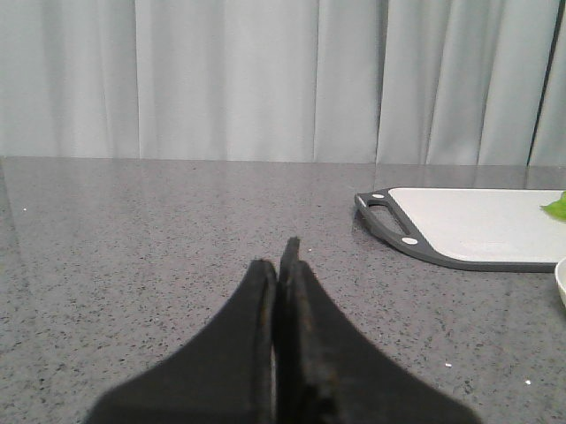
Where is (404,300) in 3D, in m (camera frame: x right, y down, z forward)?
(0.093, 0.083, 0.334)

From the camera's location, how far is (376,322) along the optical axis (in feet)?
1.00

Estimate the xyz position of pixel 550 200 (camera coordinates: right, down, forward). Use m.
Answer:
(0.351, 0.010, 0.575)

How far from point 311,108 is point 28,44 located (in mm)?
478

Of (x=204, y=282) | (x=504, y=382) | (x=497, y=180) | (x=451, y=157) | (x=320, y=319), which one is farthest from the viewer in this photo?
(x=451, y=157)

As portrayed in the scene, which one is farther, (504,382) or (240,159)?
(240,159)

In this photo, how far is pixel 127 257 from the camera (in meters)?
0.40

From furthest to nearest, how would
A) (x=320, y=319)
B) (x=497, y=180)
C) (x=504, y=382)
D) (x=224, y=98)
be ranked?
(x=224, y=98) → (x=497, y=180) → (x=504, y=382) → (x=320, y=319)

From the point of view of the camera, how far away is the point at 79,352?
27.1 cm

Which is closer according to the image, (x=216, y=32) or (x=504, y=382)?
(x=504, y=382)

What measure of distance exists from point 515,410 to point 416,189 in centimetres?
40.6

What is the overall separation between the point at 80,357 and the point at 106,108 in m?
0.57

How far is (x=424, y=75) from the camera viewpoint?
0.75 meters

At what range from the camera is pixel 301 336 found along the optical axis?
0.09 m

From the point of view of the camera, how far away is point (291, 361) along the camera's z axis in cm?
9.1

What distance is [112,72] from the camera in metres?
0.73

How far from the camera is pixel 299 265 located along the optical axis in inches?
4.57

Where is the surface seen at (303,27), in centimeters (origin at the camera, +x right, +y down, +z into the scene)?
(3.3, -27.2, 71.8)

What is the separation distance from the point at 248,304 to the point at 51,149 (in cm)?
79.9

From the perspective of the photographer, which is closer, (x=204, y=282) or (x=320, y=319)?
(x=320, y=319)

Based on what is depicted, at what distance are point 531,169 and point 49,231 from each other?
75.2cm

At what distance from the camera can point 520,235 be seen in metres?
0.45

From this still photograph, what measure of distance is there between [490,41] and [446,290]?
0.57 meters
